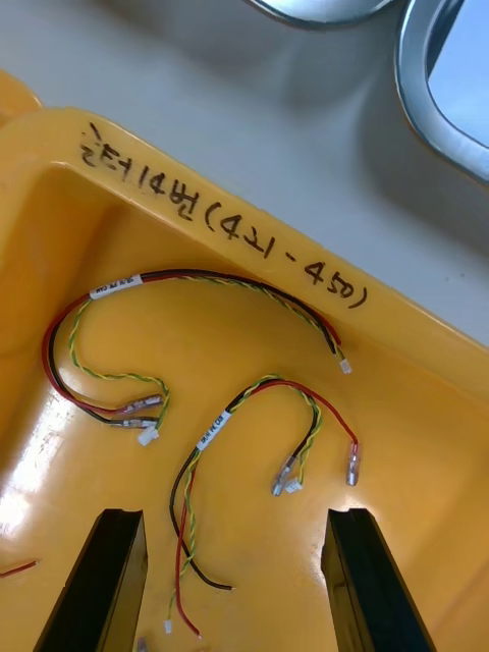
farther from viewpoint point <189, 200> vs point <292, 152>:
point <292, 152>
point <99, 354> camera depth (inches):
7.2
nearest to cam (point <372, 379>|point <472, 159>):
point <472, 159>
distance camera to point <53, 287> (inches):
6.4
Distance (point <369, 504>, point <292, 152>) (inches):
7.1
depth of point <369, 504> (inches):
8.3
